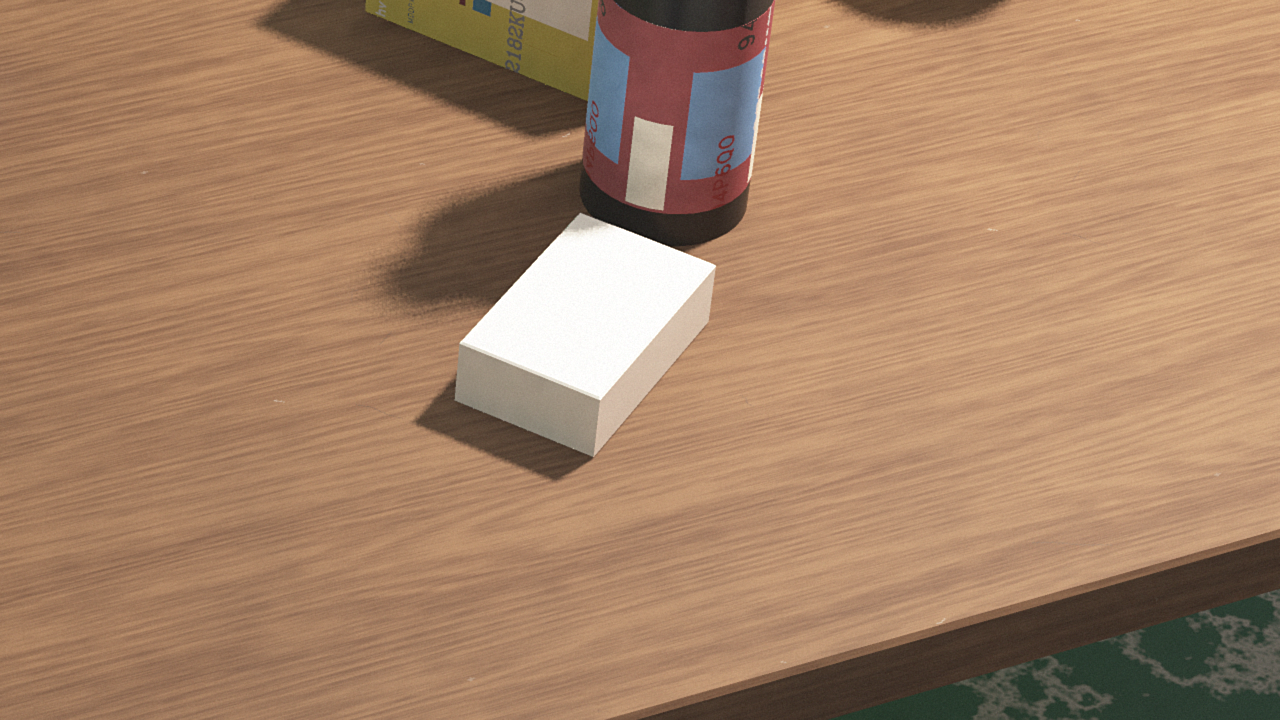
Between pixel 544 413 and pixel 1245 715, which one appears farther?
pixel 1245 715

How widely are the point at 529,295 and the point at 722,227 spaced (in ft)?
0.355

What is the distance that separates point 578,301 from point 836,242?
0.129 metres

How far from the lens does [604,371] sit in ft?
4.714

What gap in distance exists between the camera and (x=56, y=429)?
142.9 centimetres

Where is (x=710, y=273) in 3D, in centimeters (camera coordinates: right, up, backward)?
(2.5, 3.1, -148.7)

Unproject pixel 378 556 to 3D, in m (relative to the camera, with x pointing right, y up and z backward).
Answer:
(-0.087, -0.065, -1.394)

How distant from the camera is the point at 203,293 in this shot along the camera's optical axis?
1.493 metres

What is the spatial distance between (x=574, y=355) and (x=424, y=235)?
11.4 centimetres

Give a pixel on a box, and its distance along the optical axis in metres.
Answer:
[584, 334], 1.452 metres

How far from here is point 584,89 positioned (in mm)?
1602

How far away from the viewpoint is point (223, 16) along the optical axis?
5.337ft

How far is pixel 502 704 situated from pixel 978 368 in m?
0.252

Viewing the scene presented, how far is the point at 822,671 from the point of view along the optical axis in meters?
1.377

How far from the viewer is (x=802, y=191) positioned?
157.3 cm

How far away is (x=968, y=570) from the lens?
141.6cm
